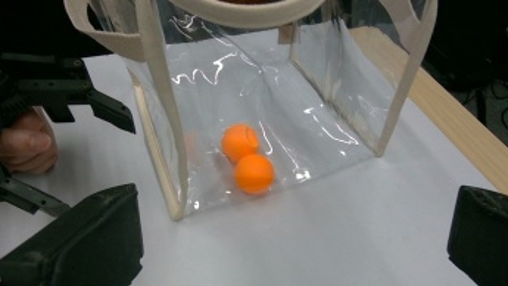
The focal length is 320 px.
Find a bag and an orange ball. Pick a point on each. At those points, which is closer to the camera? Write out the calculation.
Bag: pixel (296, 68), depth: about 46.2 cm
Orange ball: pixel (254, 168), depth: about 30.9 cm
Depths: 30.9 < 46.2
Answer: orange ball
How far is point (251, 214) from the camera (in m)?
0.319
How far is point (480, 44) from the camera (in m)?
1.365
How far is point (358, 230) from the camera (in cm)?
31.9
